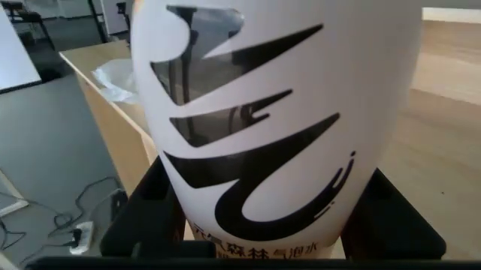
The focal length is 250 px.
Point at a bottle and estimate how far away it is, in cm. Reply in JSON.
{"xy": [278, 119], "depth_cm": 5.2}
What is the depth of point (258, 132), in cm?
5.4
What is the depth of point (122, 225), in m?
0.070
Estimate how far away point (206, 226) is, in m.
0.076
